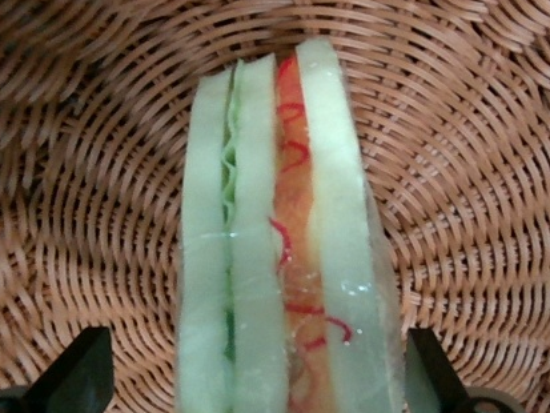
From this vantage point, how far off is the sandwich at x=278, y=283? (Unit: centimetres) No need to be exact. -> roughly 13 cm
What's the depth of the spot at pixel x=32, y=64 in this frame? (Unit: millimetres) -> roughly 167 mm
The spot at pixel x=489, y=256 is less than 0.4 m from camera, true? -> yes
